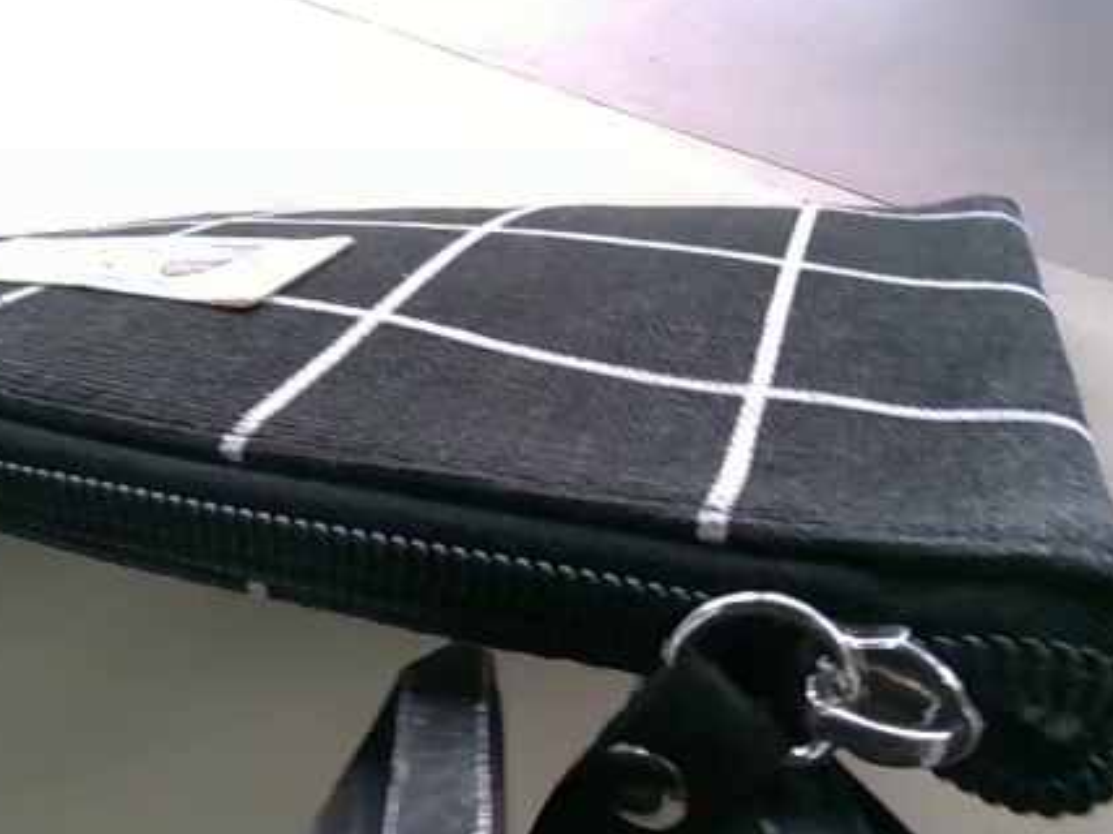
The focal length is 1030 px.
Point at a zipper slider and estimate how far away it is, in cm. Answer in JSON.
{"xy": [882, 702], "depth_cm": 7.8}
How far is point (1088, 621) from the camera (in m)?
0.077
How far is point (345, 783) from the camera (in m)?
0.075
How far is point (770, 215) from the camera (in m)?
0.163
